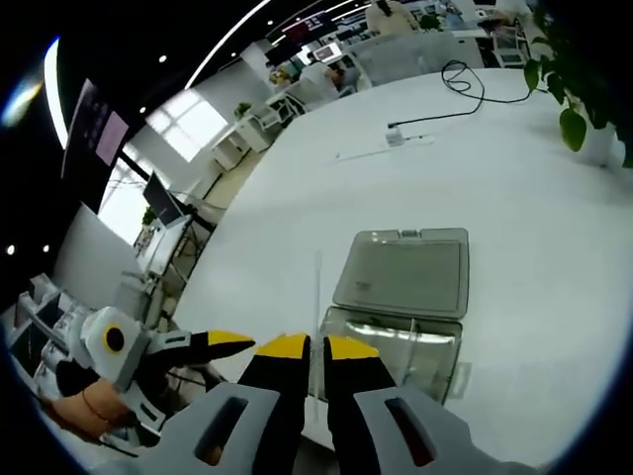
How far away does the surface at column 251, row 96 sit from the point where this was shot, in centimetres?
around 485.6 cm
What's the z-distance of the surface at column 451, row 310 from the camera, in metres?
around 0.181 m
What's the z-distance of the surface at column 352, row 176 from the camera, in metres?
around 0.456 m
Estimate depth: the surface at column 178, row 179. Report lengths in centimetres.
around 387.8 cm
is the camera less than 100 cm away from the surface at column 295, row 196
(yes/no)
yes
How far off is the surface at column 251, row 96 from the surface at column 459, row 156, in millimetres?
around 6512 mm
